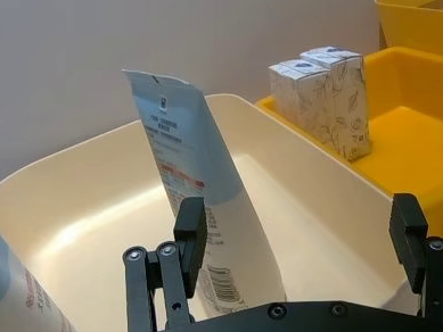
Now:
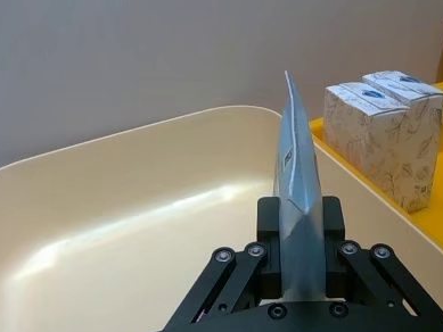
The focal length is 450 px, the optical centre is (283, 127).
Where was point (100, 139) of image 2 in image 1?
[99, 136]
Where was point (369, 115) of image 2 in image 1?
[295, 79]
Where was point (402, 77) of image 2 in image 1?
[330, 49]
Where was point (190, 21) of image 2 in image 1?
[156, 32]
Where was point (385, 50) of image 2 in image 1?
[328, 34]
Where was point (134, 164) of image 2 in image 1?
[129, 154]
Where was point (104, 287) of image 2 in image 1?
[113, 248]
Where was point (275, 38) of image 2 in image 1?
[229, 36]
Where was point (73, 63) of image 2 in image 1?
[69, 78]
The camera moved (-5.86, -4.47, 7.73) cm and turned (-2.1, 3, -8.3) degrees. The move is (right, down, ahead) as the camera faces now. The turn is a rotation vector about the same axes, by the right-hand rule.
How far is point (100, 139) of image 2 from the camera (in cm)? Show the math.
Match in image 1: (99, 136)
Lens distortion: small
With the camera's turn undone = (99, 136) rotated by (2.1, -3, 8.3) degrees = (73, 91)
Shift in y = 91 − 139 = -48 px
Pixels from centre = 91 − 127 = -36 px
Depth = (focal length × move down − pixels from centre × move ahead) ÷ shift = (450 × (-4.47) − (-36) × 7.73) ÷ (-48) = (-2011.5 − (-278.28)) ÷ (-48) = -1733.22 ÷ (-48) = 36.1 cm
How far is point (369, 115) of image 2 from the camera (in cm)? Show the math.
Match in image 1: (295, 79)
Lens distortion: small
With the camera's turn undone = (295, 79) rotated by (2.1, -3, 8.3) degrees = (280, 63)
Shift in x = 280 − 369 = -89 px
Pixels from centre = 280 − 283 = -3 px
Depth = (focal length × move right − pixels from centre × move ahead) ÷ shift = (450 × (-5.86) − (-3) × 7.73) ÷ (-89) = (-2637 − (-23.19)) ÷ (-89) = -2613.81 ÷ (-89) = 29.4 cm
